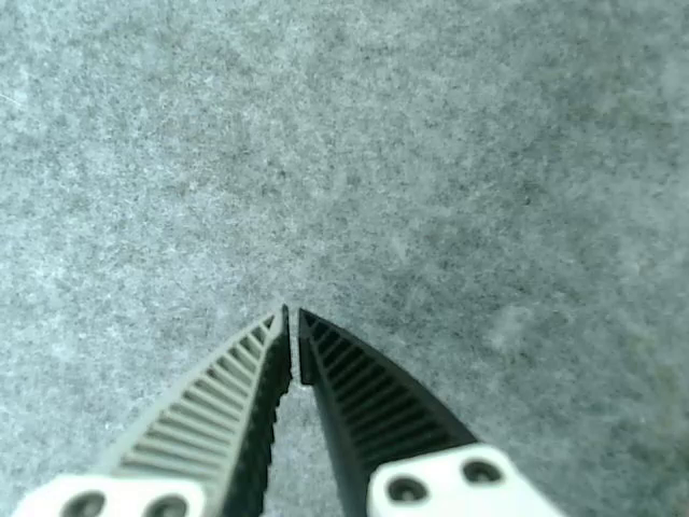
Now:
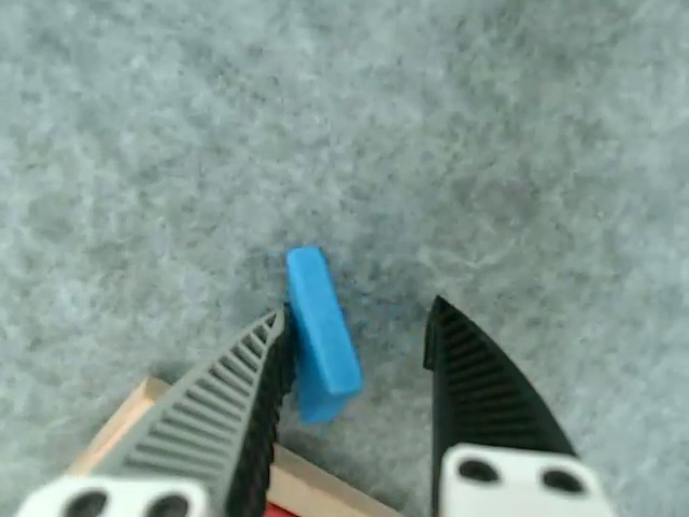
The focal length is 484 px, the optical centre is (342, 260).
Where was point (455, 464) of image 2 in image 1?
on the gripper
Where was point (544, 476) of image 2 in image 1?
on the gripper
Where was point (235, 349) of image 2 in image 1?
on the gripper
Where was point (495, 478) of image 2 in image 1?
on the gripper
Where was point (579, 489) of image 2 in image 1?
on the gripper
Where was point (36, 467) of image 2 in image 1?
out of view
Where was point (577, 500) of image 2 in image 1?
on the gripper
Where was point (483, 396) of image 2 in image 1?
on the gripper
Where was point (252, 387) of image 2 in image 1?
on the gripper
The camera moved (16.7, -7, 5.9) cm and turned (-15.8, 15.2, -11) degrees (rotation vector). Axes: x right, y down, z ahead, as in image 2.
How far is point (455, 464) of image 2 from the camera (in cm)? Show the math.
Same point in image 1: it moves with the camera, so can't triangulate
Depth ≈ 7.5 cm
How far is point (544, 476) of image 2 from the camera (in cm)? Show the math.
Same point in image 1: it moves with the camera, so can't triangulate
Depth ≈ 7.4 cm
